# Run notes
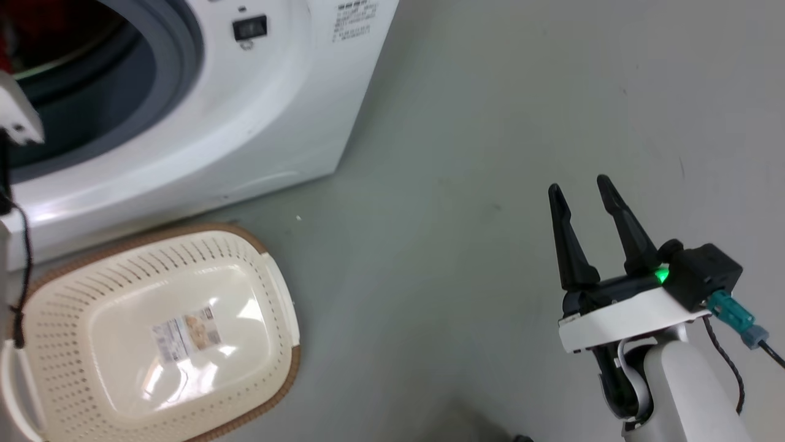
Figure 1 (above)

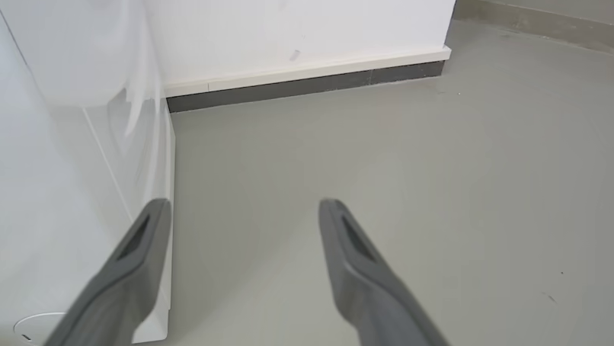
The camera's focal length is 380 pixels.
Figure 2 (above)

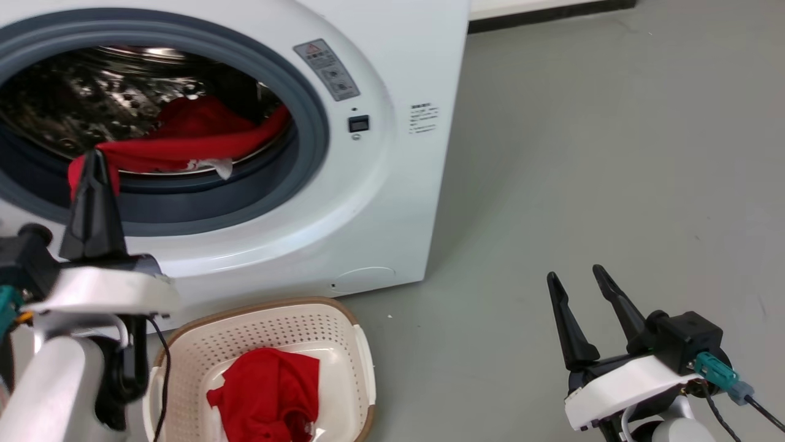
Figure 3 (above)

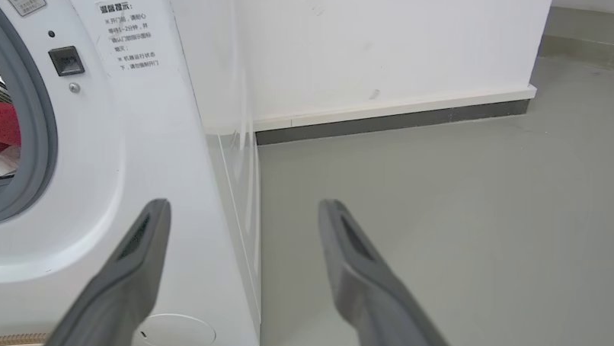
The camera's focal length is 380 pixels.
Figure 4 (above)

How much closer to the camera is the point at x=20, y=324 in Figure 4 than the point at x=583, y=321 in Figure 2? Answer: 10.0 centimeters
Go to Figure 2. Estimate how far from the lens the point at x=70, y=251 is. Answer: 30.9 centimeters
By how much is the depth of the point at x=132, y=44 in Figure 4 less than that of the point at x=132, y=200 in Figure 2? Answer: 13.8 centimeters
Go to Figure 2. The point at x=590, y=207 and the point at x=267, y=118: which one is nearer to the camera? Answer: the point at x=590, y=207
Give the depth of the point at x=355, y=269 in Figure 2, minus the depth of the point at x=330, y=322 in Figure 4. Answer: -52.4 centimeters
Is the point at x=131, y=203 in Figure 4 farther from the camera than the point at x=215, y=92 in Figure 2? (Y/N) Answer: N
